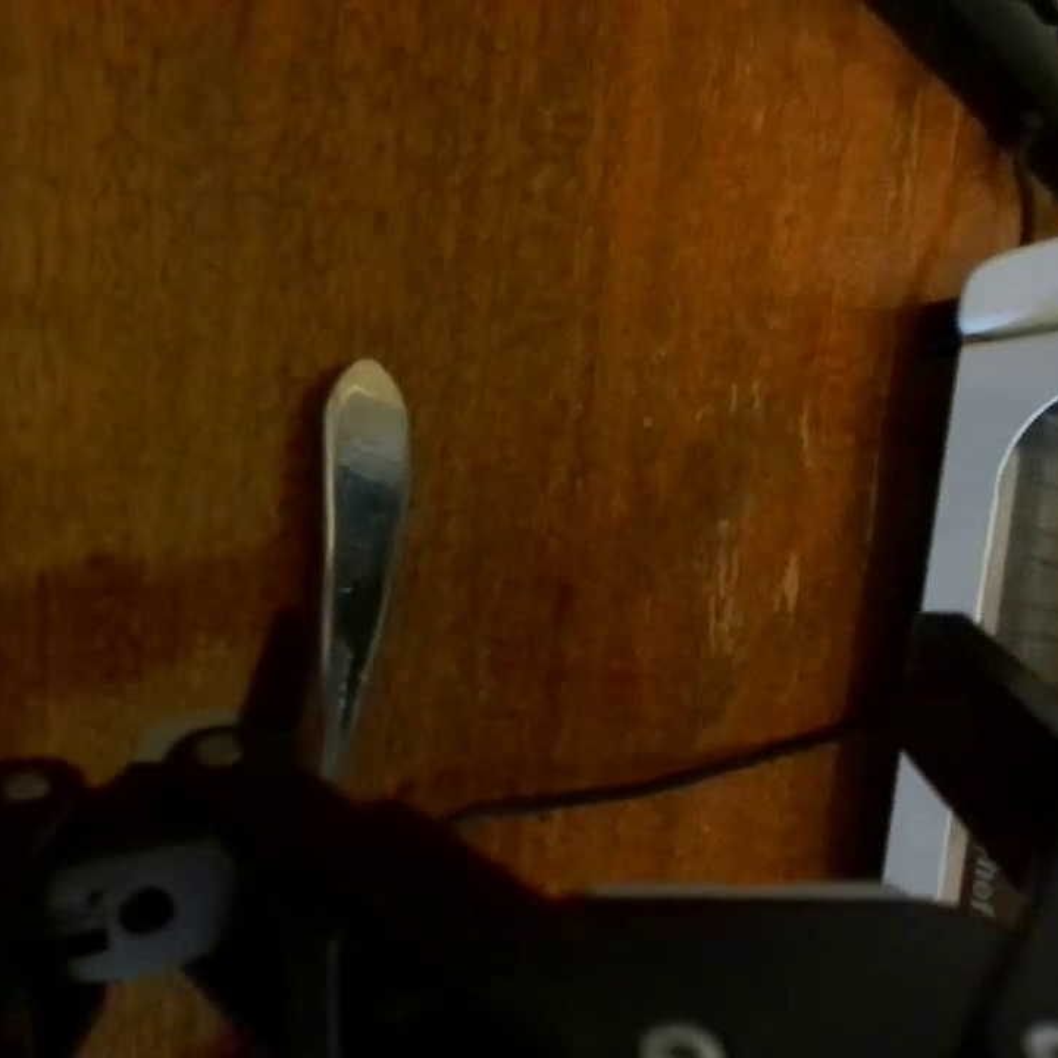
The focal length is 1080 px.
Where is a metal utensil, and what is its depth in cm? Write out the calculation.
Pixel: (368, 420)
Edges: (360, 712), (368, 361)
Size in the image = sqrt((368 - 360)**2 + (712 - 361)**2) = 351 px
Actual size ~ 6.9 cm
Depth = focal length * actual size / size in the image = 1080 * 6.9 / 351 = 21.2 cm
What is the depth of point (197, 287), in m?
0.194
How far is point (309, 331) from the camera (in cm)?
20.7
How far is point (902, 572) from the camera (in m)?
0.313
